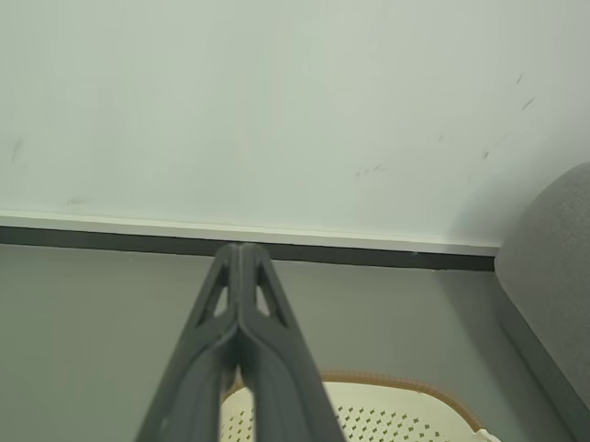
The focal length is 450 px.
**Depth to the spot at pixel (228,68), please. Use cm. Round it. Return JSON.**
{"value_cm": 64}

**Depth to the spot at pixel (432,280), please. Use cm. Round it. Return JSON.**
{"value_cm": 89}

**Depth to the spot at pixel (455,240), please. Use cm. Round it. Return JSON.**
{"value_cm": 89}

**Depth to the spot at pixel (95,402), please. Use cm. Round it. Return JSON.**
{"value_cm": 54}

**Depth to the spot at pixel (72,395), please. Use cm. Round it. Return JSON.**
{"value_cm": 54}

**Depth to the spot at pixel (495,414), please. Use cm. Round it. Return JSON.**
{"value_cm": 68}

